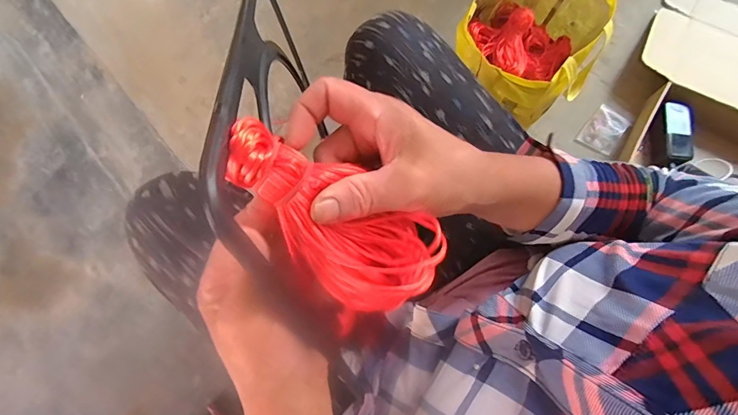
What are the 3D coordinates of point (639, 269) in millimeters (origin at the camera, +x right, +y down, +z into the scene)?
(188, 43, 271)

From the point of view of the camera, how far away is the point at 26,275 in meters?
0.92

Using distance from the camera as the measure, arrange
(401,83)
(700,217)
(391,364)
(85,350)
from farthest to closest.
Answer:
(85,350)
(401,83)
(391,364)
(700,217)

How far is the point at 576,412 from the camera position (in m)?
0.22

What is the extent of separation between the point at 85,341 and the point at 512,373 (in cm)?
98.1

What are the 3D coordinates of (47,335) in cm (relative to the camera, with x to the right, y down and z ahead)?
(-73.1, 29.1, 88.5)

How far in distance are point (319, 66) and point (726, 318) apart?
903mm

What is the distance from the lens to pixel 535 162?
30.3 cm

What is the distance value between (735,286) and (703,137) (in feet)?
2.65

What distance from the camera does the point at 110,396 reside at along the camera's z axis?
0.86 meters

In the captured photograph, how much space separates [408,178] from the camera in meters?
0.22

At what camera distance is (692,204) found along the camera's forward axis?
295mm

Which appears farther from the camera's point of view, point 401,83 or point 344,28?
point 344,28

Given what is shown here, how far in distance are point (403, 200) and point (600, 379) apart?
0.15 meters

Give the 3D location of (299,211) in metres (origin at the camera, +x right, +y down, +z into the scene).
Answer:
(-0.039, 0.003, 0.220)

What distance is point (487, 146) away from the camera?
43.5 cm

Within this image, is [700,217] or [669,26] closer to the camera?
[700,217]

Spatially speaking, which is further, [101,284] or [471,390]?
[101,284]

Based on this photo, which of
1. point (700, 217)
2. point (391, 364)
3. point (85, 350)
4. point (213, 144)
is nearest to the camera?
point (213, 144)

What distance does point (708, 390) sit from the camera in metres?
0.19

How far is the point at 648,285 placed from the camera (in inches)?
10.13

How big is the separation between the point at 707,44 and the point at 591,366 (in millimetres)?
1027

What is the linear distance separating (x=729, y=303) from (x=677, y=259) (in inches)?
1.73
